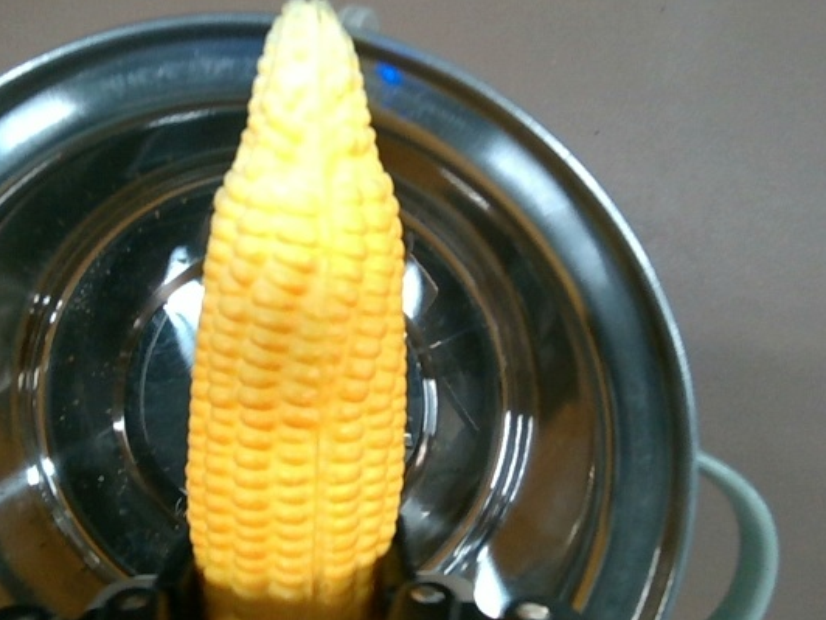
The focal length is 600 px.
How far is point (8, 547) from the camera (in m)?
0.206
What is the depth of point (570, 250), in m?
0.171
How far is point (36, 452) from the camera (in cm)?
22.9
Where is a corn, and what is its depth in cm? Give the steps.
Pixel: (295, 442)
Edge pixels: (198, 344), (404, 352)
Apparent span = √((404 − 198)² + (352 − 344)²) = 206 px
True span ≈ 4.2 cm
Distance from the camera = focal length × true span / apparent span = 600 × 4.2 / 206 = 12.2 cm
